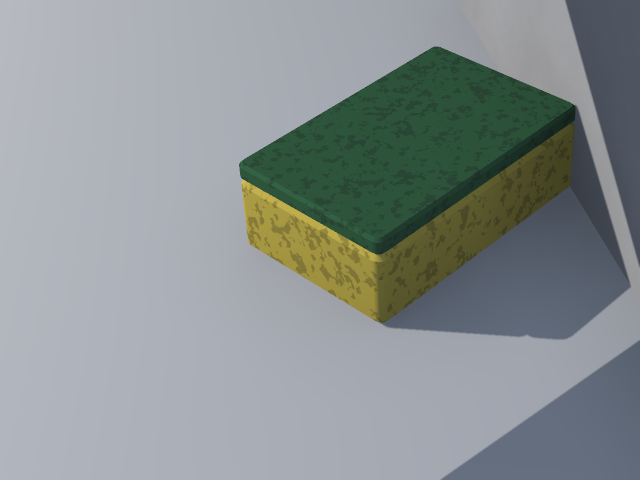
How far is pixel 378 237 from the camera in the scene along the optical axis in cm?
36.7

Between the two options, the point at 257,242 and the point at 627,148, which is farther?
the point at 257,242

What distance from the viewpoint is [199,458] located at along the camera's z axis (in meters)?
0.350

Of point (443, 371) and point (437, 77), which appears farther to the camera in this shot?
point (437, 77)

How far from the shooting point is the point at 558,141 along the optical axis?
41.4 cm

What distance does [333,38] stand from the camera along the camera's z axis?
521mm

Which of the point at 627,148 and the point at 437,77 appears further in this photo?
the point at 437,77

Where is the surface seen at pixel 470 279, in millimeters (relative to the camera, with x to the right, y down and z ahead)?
(46, 12, 401)

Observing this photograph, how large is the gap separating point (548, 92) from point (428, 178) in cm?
7.6

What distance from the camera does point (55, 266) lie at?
0.418 m

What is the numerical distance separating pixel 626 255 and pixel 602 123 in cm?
4.0

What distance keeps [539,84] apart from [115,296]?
161mm

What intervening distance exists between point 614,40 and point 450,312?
92 millimetres

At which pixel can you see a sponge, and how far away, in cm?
(407,179), 38.8 cm

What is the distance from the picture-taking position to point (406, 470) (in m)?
0.342

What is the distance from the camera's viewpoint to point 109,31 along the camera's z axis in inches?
21.10

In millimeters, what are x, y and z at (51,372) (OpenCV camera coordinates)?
(-77, 38, 380)

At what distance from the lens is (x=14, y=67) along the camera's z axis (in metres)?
0.518
